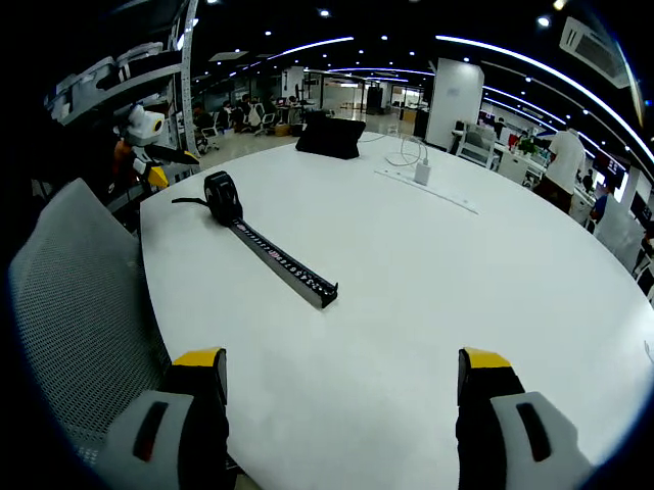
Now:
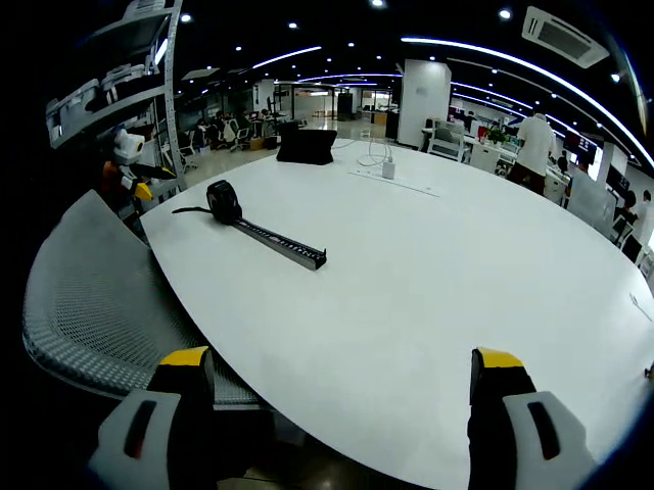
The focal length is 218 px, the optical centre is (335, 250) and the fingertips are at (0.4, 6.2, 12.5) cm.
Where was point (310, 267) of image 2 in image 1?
[314, 304]
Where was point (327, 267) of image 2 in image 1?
[336, 305]
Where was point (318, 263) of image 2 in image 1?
[325, 301]
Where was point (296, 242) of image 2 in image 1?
[301, 265]
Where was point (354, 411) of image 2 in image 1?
out of view
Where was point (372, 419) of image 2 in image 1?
out of view
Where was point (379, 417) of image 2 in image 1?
out of view
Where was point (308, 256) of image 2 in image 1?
[313, 289]
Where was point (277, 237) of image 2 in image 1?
[278, 253]
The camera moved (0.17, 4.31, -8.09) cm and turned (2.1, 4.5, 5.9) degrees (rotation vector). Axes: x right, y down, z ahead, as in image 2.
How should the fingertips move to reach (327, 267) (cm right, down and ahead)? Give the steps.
Match in image 1: (336, 305)
Lens distortion: small
Corrected for the turn = (336, 305) rotated by (-2.1, -4.5, -5.9) degrees = (325, 314)
Shift in y = 314 - 267 = 47 px
Pixels from centre = 314 - 250 = 64 px
Depth = (focal length · move down - pixels from centre · move ahead) / shift = (218 · 4.31 - 64 · (-8.09)) / 47 = (939.58 - (-517.76)) / 47 = 1457.34 / 47 = 31.0 cm
Right of the camera = (x - centre x) · depth / focal length = (327 - 335) · 31.0 / 218 = -1.1 cm
Down from the camera = (y - centre y) · depth / focal length = (267 - 250) · 31.0 / 218 = 2.4 cm
From the fingertips = (right, down, depth) - fingertips = (-1.1, 2.4, 31.0) - (0.4, 6.2, 12.5) = (-1.5, -3.8, 18.5) cm
Would closing now pinch that exact spot? no
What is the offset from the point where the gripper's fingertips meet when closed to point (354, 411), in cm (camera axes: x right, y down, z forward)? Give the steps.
Match in image 1: out of view, so can't triangulate
Estimated depth ≈ 16.1 cm
Right of the camera ≈ 1.7 cm
Down from the camera ≈ 15.0 cm
From the fingertips = (right, down, depth) - fingertips = (1.7, 15.0, 16.1) - (0.4, 6.2, 12.5) = (1.3, 8.8, 3.6) cm
Would closing now pinch that exact spot? no
